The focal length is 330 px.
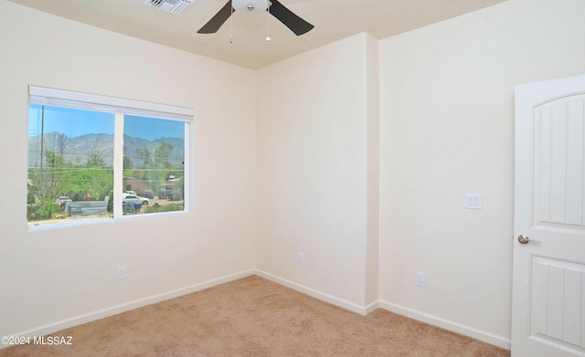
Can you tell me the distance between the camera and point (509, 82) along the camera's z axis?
8.25ft

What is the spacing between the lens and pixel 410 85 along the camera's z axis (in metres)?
3.07

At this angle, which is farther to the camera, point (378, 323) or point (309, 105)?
point (309, 105)

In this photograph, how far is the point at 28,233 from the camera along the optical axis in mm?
2664

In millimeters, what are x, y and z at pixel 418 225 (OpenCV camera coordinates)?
(1164, 432, 3023)

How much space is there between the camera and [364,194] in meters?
3.12

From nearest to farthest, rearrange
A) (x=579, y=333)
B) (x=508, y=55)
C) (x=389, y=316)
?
(x=579, y=333), (x=508, y=55), (x=389, y=316)

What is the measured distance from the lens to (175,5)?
8.29 feet

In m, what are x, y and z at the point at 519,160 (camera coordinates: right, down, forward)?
(1.61, -0.13, 2.32)

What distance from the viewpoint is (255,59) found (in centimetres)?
387

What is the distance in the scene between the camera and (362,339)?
2.65 m

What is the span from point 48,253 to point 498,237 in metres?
3.68

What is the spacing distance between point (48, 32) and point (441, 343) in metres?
4.12

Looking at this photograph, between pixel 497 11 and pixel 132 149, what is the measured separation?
3512 mm

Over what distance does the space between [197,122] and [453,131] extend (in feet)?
8.66

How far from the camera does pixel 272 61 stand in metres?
3.96

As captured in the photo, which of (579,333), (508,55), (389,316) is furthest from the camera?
(389,316)

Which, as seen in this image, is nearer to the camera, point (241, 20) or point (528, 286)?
point (528, 286)

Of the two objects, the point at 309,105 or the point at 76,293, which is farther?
the point at 309,105

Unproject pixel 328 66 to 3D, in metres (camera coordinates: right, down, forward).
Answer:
(0.38, -1.18, 3.41)

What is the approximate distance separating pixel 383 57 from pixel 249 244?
108 inches

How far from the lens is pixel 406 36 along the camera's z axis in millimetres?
3088

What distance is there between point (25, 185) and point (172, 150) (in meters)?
1.37
